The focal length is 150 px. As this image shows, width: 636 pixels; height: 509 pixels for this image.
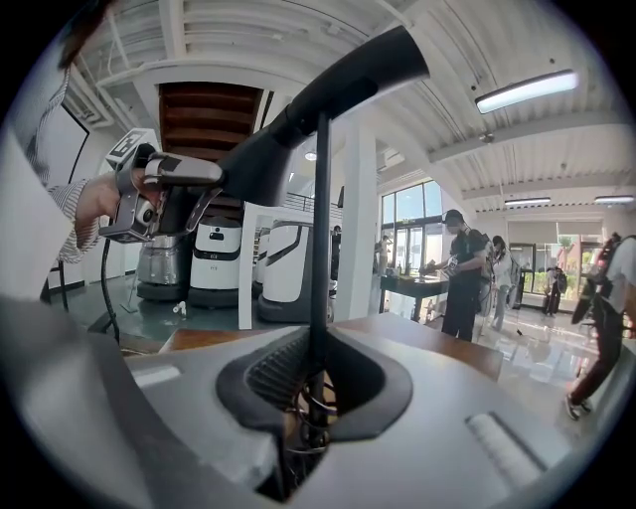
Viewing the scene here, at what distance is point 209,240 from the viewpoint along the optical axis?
58.39 inches

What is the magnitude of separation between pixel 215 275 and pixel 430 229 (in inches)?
295.13

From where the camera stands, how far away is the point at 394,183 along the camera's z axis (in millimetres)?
6621

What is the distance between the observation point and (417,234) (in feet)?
20.599

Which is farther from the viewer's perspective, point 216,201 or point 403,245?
point 403,245

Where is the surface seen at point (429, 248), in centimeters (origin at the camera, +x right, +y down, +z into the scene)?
(479.3, -25.4, 570.2)

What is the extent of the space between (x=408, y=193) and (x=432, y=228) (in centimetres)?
231.8

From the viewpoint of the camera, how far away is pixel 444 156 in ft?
5.682

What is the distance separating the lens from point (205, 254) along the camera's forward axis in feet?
4.798

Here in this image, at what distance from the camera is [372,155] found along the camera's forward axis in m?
1.272

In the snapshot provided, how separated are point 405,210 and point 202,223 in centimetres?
812.3

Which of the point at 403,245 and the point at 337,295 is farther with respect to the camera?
the point at 403,245

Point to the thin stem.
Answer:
(321, 249)

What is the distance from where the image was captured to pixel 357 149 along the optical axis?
122.8 centimetres

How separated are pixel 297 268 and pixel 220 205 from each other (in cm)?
200.9

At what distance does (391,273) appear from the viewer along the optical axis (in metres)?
1.571

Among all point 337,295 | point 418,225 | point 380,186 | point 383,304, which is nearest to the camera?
point 337,295

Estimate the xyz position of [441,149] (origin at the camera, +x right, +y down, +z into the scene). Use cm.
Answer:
(198.8, -170.3, 174.9)
